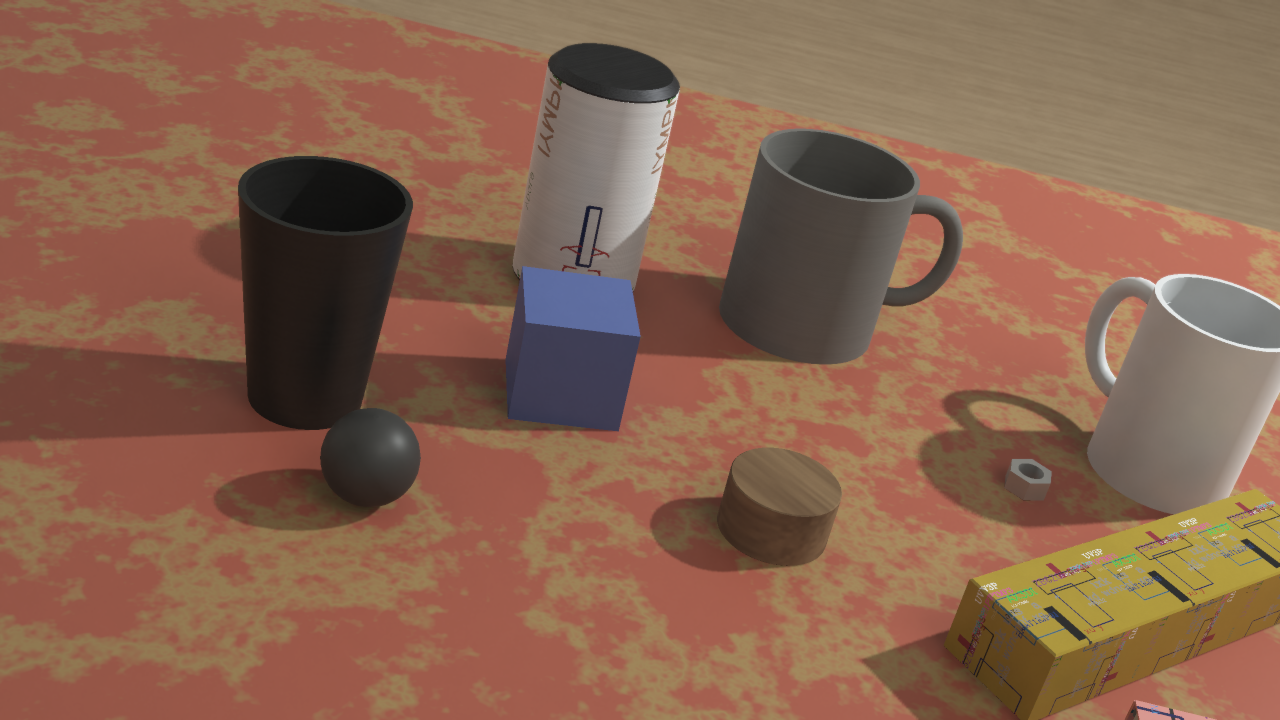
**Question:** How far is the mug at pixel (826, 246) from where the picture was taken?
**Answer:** 77.3 centimetres

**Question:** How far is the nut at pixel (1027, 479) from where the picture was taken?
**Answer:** 73.5 centimetres

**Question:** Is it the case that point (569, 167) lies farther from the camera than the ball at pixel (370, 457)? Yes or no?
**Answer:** yes

